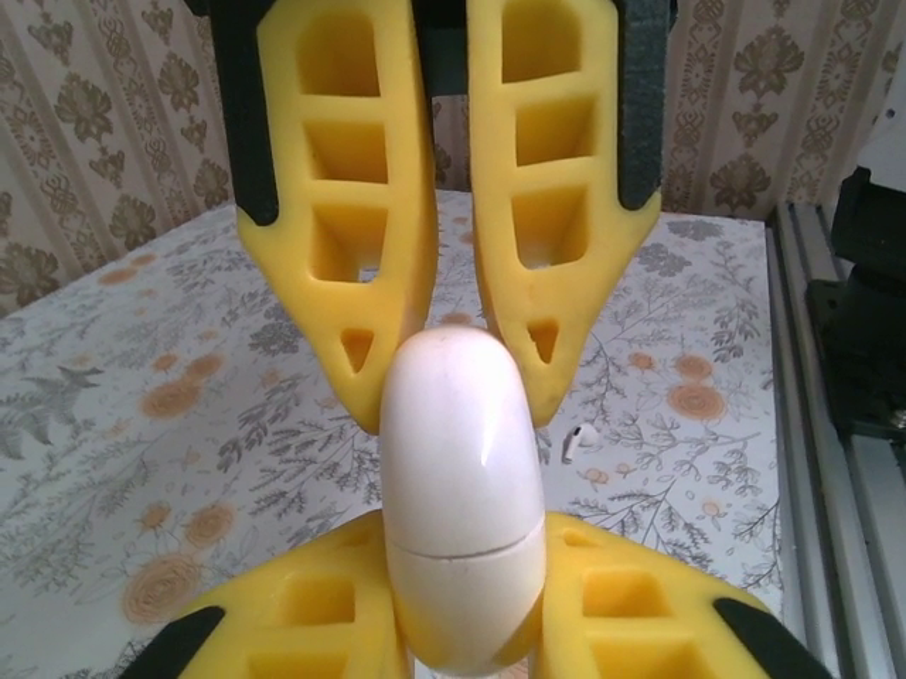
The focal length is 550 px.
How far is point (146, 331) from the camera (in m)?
0.519
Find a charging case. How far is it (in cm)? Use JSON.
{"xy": [463, 495], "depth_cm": 6.0}
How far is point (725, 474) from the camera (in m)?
0.342
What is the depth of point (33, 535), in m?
0.334
